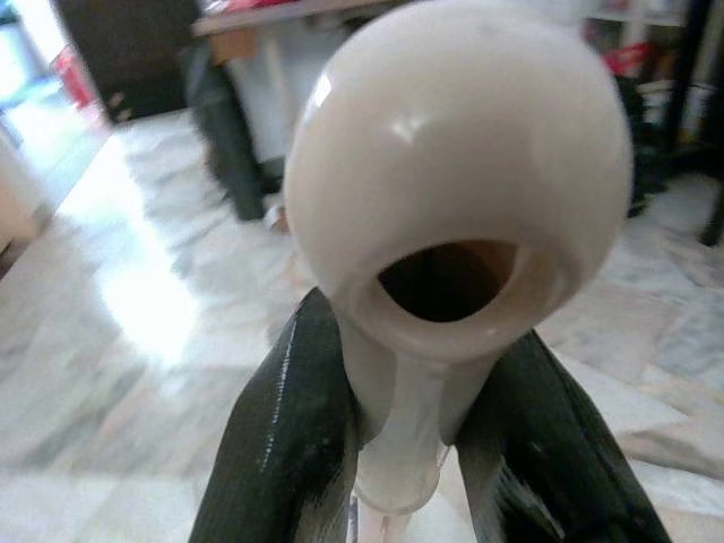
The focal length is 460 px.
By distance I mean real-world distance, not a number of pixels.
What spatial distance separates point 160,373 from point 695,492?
111.0cm

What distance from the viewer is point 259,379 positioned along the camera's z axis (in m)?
0.074

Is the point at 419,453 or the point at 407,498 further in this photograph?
the point at 407,498

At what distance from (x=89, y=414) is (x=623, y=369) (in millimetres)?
1168

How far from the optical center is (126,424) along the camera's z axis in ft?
3.293

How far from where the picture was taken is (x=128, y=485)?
2.924ft

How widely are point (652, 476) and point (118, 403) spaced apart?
1.097 metres

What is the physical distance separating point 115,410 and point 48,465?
0.154 meters

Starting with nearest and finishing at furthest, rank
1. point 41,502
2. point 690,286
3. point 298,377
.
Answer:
point 298,377 < point 41,502 < point 690,286

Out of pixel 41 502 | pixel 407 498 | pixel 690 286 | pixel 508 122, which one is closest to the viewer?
pixel 508 122

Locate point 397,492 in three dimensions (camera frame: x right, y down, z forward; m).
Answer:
(0.007, 0.051, 0.106)

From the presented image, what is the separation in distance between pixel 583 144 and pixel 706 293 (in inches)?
51.02

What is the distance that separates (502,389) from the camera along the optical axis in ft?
0.212

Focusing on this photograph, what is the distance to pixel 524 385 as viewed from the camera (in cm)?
6.4

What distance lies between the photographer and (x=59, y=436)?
3.290ft

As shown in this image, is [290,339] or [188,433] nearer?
[290,339]

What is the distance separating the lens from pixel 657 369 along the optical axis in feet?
3.080

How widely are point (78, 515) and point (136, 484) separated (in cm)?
10.6

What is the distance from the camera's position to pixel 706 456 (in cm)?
81.1

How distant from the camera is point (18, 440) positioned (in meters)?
1.009

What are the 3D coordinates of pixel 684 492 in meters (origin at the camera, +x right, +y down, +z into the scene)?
(0.536, 0.373, 0.775)

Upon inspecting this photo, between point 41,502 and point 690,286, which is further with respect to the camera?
point 690,286

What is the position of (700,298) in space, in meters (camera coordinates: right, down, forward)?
(0.783, 0.063, 1.076)
